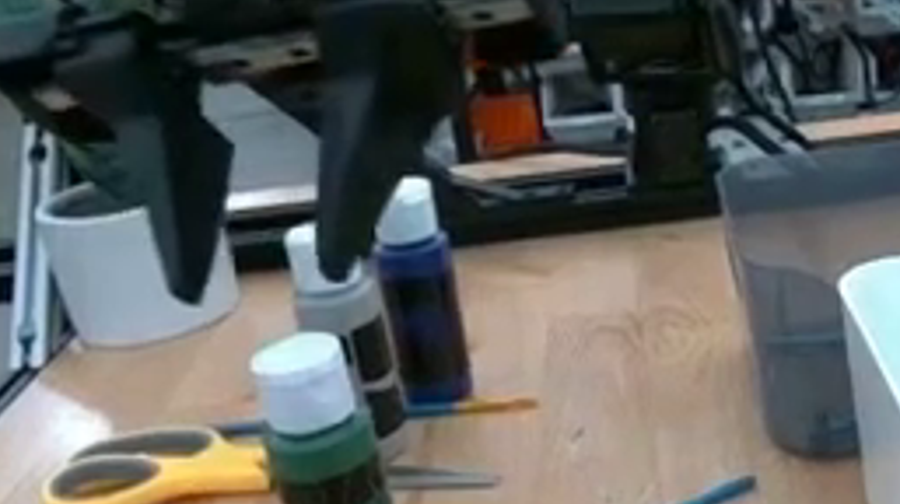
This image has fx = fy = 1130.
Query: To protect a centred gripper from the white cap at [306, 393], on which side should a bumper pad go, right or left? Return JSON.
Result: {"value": "left"}
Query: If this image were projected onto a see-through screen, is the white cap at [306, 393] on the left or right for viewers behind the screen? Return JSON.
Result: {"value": "right"}
